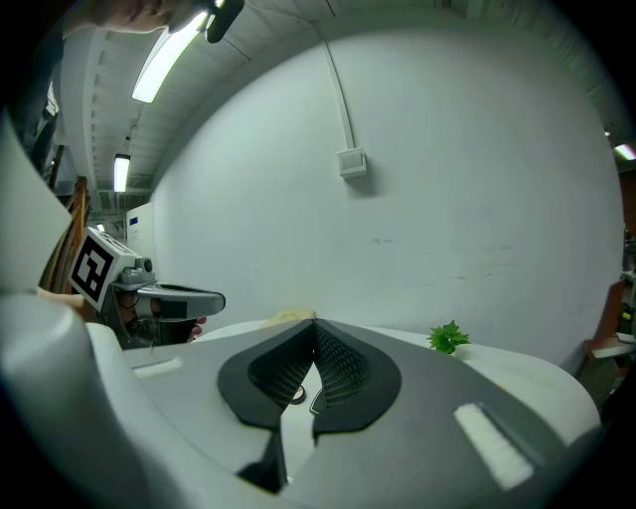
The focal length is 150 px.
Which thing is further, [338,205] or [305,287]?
[305,287]

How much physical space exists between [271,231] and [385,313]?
22.05 inches

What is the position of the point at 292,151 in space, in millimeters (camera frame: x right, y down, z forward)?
(-106, -403, 544)

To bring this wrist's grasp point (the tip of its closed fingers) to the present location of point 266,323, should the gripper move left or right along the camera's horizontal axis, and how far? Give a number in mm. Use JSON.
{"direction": "left", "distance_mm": 190}

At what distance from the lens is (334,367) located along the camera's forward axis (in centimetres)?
8.2

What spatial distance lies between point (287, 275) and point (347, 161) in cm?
49.5

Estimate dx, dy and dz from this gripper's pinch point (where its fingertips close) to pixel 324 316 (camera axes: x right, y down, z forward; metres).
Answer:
(0.031, 0.222, 0.485)

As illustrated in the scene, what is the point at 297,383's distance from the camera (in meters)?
0.085

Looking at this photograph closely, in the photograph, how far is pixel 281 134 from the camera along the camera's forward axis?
553 millimetres

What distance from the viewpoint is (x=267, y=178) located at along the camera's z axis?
0.608m

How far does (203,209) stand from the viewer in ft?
2.798

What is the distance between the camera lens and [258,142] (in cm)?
60.5

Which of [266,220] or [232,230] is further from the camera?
[232,230]

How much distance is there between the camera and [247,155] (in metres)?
0.639

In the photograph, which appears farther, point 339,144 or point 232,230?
point 232,230

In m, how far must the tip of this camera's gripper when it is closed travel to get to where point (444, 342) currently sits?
0.395

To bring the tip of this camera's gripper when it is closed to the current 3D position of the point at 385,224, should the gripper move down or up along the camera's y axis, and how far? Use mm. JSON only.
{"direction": "up", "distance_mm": 137}

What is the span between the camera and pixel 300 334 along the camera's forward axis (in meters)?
0.091

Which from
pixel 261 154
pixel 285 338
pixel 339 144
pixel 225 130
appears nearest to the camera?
pixel 285 338

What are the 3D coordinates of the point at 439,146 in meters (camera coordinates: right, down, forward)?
(0.387, -0.331, 0.344)

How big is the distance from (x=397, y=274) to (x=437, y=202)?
0.264m

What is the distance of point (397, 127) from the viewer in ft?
1.266

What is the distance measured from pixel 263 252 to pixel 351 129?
2.020 feet

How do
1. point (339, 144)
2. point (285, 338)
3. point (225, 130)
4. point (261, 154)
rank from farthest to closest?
1. point (225, 130)
2. point (261, 154)
3. point (339, 144)
4. point (285, 338)

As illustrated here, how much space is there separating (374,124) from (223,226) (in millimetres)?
875

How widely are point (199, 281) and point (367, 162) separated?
137.3 centimetres

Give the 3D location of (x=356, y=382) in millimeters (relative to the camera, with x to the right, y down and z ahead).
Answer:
(20, 71, 64)
